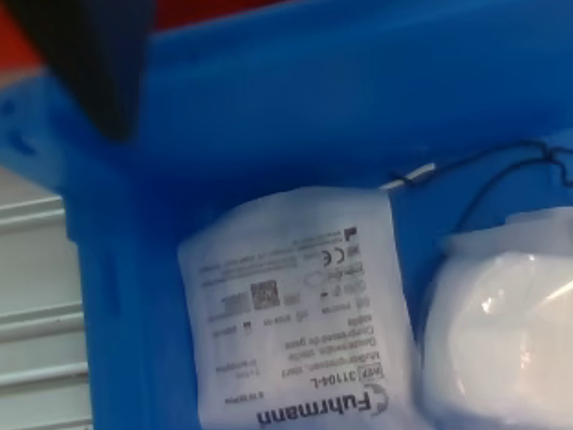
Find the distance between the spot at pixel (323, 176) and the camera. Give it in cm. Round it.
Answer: 38 cm
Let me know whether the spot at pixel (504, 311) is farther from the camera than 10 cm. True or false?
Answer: True
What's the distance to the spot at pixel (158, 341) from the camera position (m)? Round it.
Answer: 0.34 m
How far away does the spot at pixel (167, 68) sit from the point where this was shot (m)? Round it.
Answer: 0.28 m
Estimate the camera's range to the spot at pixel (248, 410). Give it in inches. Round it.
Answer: 14 in
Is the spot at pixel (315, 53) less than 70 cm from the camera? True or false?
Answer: True
